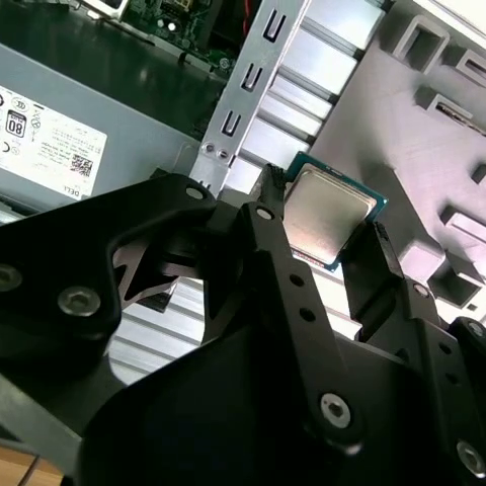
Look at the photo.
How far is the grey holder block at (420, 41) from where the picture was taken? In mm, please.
295 mm

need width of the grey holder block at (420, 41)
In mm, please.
34 mm

